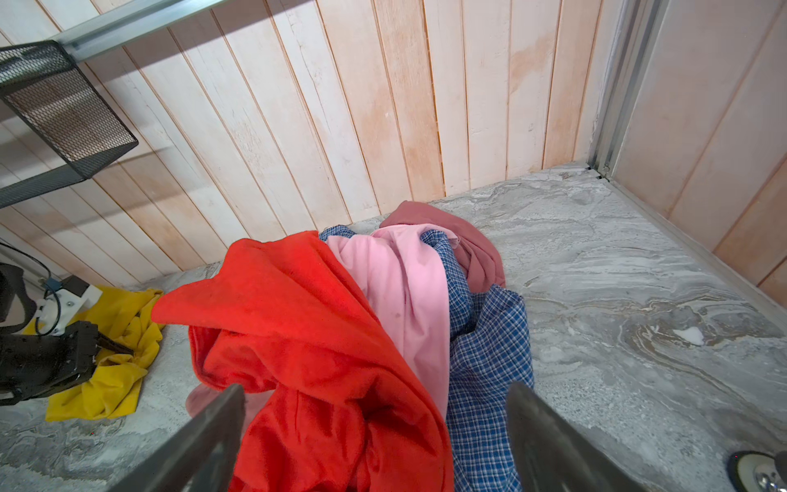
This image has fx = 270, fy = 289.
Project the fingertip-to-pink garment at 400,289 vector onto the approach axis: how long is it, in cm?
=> 17.6
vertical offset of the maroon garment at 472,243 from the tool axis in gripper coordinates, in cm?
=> 9.2 down
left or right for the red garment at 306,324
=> left
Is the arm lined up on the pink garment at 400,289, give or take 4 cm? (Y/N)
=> N.
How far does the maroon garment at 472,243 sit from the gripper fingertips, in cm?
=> 33.4
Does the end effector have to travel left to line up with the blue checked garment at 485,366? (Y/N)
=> N.
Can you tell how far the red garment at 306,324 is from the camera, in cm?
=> 19.1
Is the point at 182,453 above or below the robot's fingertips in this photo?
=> Below.
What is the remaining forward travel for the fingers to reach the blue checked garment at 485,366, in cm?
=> 9.5
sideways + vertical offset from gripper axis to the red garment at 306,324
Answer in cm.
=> 4.7 left, 4.7 down
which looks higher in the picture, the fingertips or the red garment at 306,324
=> The red garment at 306,324.
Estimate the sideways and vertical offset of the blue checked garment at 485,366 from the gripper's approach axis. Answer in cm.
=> 9.1 right, 10.0 down
